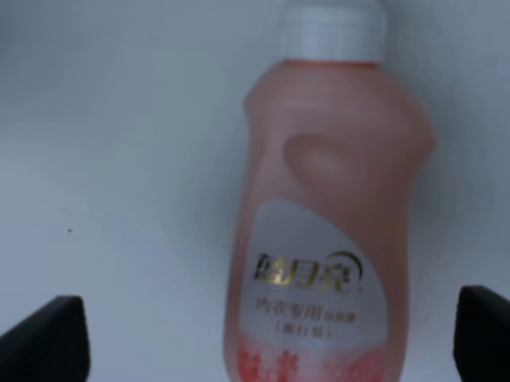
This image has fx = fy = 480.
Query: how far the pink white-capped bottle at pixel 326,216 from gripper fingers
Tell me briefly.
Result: Straight-line range from the fingertips to the pink white-capped bottle at pixel 326,216: 1.2 inches.
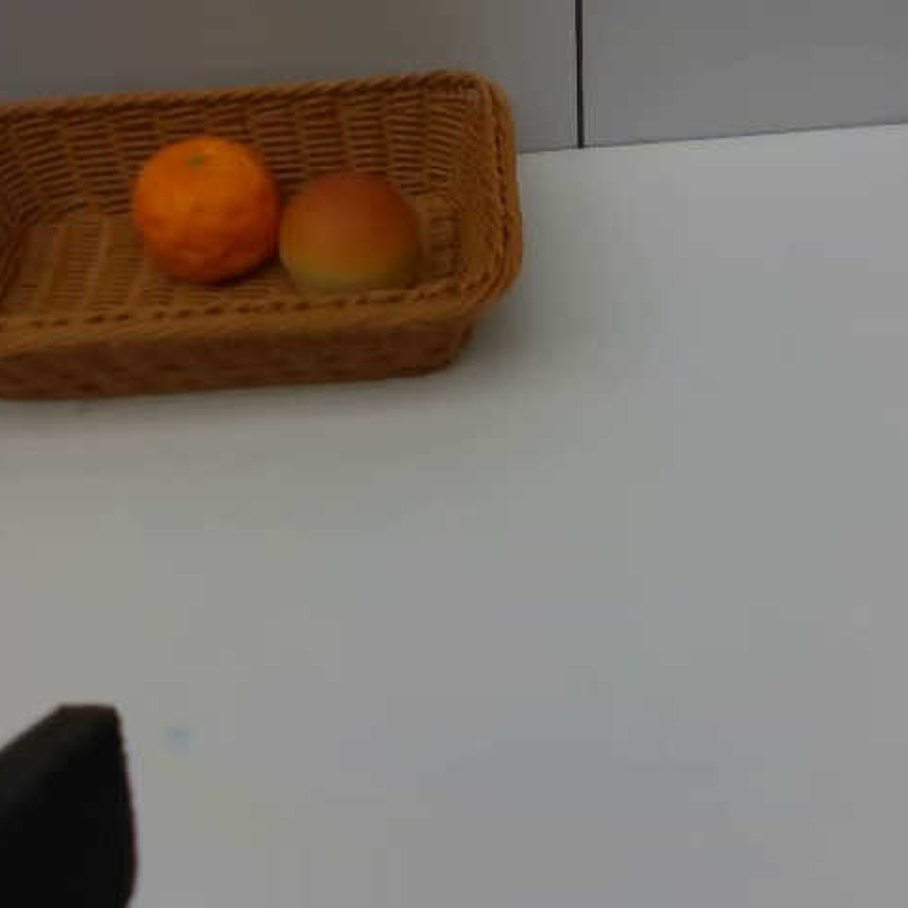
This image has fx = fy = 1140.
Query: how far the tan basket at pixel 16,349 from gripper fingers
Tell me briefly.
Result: Straight-line range from the fingertips to the tan basket at pixel 16,349: 16.9 inches.
